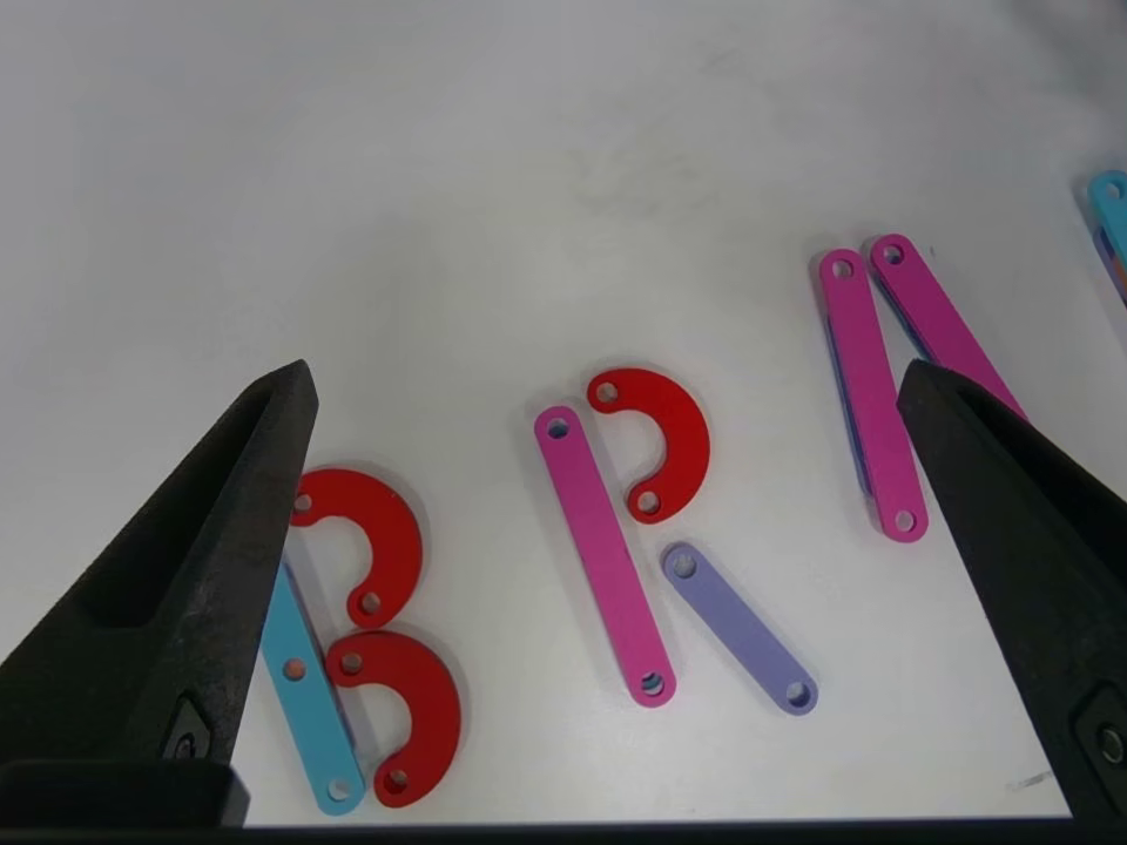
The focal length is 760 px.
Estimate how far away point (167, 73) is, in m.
0.349
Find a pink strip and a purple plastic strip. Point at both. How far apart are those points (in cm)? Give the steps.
Pink strip: at (558, 426), depth ≈ 32.6 cm
Purple plastic strip: at (762, 655), depth ≈ 31.8 cm
Difference across the image ≈ 12.9 cm
Depth difference = 32.6 - 31.8 = 0.8 cm
Total distance = √(difference across the image² + depth difference²) = √(12.9² + 0.8²) = 12.9 cm
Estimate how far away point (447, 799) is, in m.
0.311
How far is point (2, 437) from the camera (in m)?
0.325
